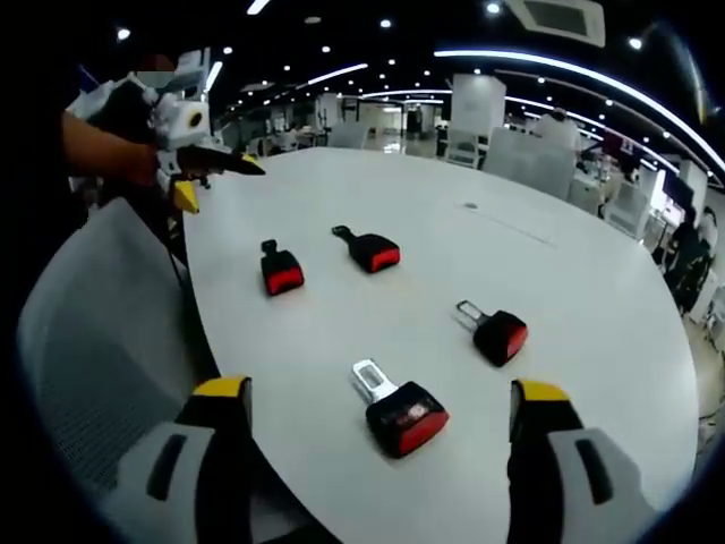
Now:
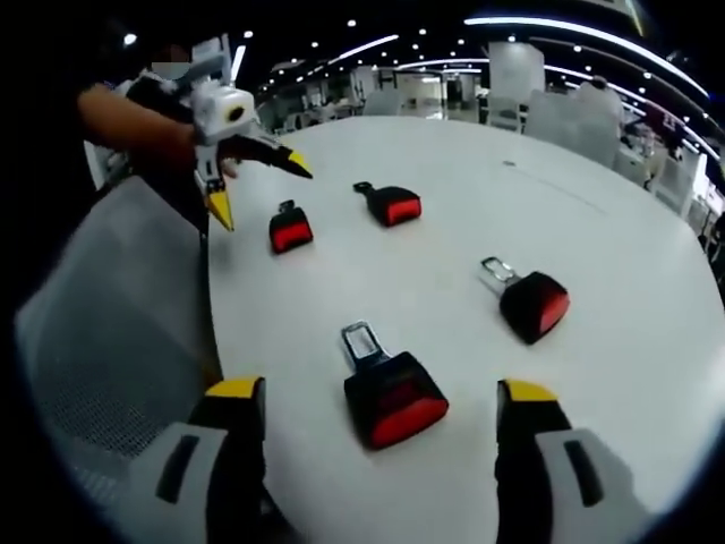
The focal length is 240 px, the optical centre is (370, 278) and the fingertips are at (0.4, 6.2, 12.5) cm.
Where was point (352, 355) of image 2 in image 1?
[364, 387]
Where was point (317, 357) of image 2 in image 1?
[333, 389]
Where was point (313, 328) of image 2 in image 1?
[322, 365]
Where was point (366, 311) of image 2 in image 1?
[364, 348]
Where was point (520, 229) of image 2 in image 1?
[484, 272]
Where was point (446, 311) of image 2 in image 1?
[431, 346]
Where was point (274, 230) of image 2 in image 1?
[268, 274]
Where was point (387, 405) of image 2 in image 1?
[403, 423]
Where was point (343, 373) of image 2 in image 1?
[358, 402]
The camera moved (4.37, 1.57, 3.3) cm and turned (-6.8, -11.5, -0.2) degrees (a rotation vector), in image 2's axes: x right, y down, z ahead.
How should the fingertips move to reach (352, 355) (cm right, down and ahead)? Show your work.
Same point in image 1: (364, 387)
Lens distortion: small
Corrected for the turn = (364, 387) rotated by (6.8, 11.5, 0.2) degrees = (412, 356)
Parallax in x = 412 - 352 = 60 px
Pixels from centre = 412 - 370 = 42 px
Depth = (focal length * move right - pixels from centre * move ahead) / parallax = (240 * 4.37 - 42 * 3.3) / 60 = (1048.8 - 138.6) / 60 = 910.2 / 60 = 15.2 cm
Right of the camera ~ -1.2 cm
Down from the camera ~ 5.1 cm
From the fingertips = (right, down, depth) - fingertips = (-1.2, 5.1, 15.2) - (0.4, 6.2, 12.5) = (-1.6, -1.1, 2.7) cm
Between the fingers? no
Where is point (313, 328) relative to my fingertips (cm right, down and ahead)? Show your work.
Same point in image 1: (322, 365)
Lens distortion: small
Corrected for the turn = (322, 365) rotated by (6.8, 11.5, 0.2) degrees = (371, 332)
Parallax in x = 371 - 313 = 58 px
Pixels from centre = 371 - 370 = 1 px
Depth = (focal length * move right - pixels from centre * move ahead) / parallax = (240 * 4.37 - 1 * 3.3) / 58 = (1048.8 - 3.3) / 58 = 1045.5 / 58 = 18.0 cm
Right of the camera ~ -4.5 cm
Down from the camera ~ 3.9 cm
From the fingertips = (right, down, depth) - fingertips = (-4.5, 3.9, 18.0) - (0.4, 6.2, 12.5) = (-4.9, -2.3, 5.5) cm
Between the fingers? no
